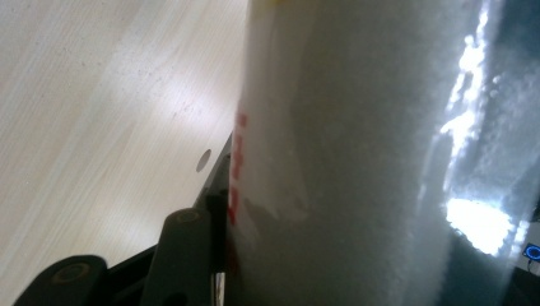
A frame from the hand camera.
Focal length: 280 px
The bag at (355,158) and the point at (79,134) are 23.3 cm apart.
Looking at the point at (28,63) and the bag at (355,158), the one further back is the point at (28,63).
The depth of the point at (175,123) is 35.7 cm.
The estimated distance from the point at (177,230) to the point at (28,63) is 15.8 cm.
The point at (26,205) lies at roughly 20.4 cm from the camera.
